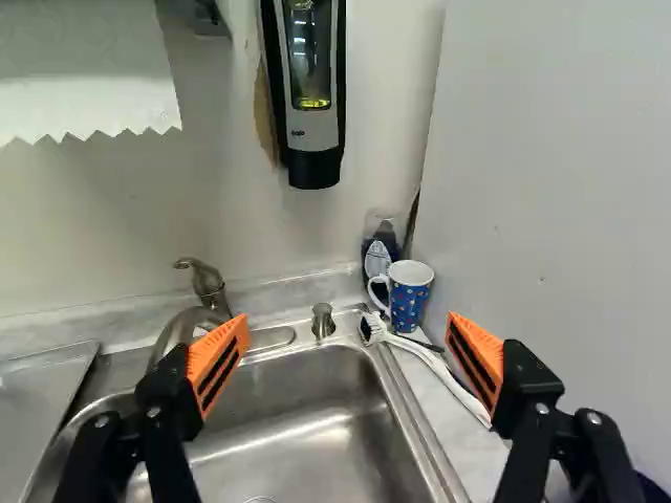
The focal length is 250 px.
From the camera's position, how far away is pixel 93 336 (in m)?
0.49

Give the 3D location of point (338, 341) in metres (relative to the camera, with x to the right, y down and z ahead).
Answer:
(-0.016, 0.168, 0.528)

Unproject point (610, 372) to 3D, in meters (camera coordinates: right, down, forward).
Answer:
(0.247, 0.103, 0.224)

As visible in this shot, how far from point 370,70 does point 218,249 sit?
1.425 feet

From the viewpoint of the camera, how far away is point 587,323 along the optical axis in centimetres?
24.0

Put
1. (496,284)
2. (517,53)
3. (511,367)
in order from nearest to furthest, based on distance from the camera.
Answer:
(511,367) → (517,53) → (496,284)

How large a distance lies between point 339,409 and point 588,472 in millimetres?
560

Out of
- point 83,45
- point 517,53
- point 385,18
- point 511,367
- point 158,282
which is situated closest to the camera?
point 511,367

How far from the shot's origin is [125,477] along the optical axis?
0.10 m

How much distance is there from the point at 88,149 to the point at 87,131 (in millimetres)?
224

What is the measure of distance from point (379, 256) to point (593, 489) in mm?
459

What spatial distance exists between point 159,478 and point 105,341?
0.61 m

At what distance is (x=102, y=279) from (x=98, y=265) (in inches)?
1.19

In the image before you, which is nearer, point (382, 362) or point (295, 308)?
point (382, 362)

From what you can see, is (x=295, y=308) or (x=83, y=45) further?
(x=295, y=308)

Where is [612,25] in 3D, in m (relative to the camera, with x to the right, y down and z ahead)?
(0.214, -0.190, 0.183)

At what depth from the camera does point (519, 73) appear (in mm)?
269

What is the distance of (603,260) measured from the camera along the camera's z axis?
0.22 metres

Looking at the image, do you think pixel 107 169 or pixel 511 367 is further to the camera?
pixel 107 169

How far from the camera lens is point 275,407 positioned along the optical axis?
54.2 cm

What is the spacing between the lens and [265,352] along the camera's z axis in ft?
1.65

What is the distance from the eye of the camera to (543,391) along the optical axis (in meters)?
0.10

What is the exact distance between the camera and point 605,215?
0.701 ft
